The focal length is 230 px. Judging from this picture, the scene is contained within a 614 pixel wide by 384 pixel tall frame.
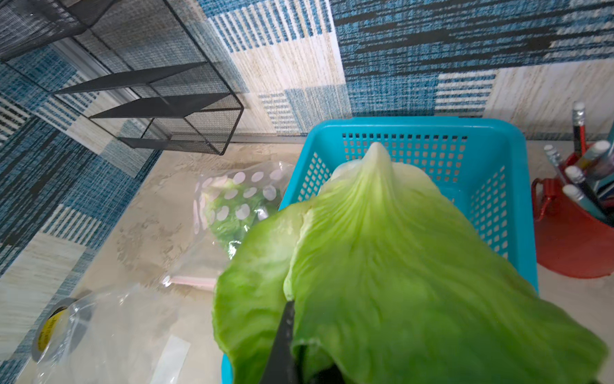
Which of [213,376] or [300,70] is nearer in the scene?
[213,376]

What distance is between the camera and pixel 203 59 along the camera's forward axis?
1.503ft

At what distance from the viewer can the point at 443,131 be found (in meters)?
0.305

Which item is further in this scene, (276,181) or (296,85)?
(296,85)

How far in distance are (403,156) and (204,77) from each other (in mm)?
424

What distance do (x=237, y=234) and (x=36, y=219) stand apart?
550 millimetres

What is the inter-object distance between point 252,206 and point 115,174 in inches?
22.04

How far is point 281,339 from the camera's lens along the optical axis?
75 mm

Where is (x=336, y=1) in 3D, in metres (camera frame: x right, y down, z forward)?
(0.040, -0.238, 0.307)

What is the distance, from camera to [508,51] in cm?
29.1

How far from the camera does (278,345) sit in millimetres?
73

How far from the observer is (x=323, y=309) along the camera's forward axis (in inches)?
3.15

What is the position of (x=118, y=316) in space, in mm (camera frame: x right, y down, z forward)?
(-383, 234, 464)

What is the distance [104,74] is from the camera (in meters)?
0.533

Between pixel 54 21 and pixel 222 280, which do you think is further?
pixel 54 21

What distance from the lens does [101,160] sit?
0.631 m

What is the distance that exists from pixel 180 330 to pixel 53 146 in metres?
0.529

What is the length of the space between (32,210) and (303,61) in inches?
27.29

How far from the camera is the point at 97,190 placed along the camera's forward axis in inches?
24.76

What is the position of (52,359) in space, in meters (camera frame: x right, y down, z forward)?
(-0.516, 0.316, 0.459)

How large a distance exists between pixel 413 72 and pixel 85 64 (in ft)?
2.384

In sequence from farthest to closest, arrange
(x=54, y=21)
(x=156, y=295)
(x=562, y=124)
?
(x=156, y=295) → (x=562, y=124) → (x=54, y=21)

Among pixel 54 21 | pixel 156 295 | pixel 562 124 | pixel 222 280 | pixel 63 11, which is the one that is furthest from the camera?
pixel 156 295
